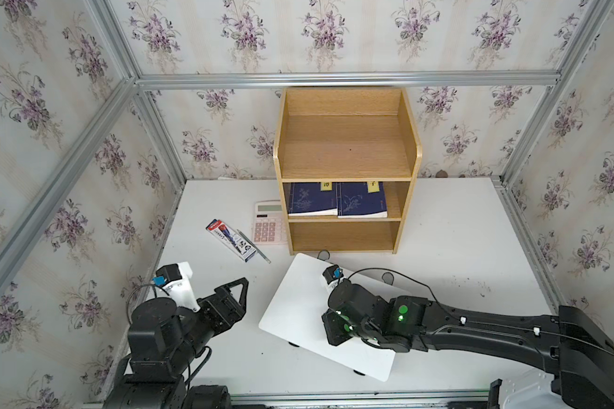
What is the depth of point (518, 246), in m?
1.054
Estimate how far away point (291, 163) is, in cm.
81.5
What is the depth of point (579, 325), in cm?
43.5
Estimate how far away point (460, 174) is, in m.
1.266
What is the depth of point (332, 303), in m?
0.593
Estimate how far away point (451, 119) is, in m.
1.105
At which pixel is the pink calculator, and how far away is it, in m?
(270, 227), 1.076 m
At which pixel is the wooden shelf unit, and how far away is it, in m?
(347, 160), 0.825 m
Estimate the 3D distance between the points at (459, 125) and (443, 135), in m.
0.060
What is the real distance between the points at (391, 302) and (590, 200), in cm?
68.1
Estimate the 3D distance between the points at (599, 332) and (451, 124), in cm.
79.9
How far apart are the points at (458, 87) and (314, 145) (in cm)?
49.9
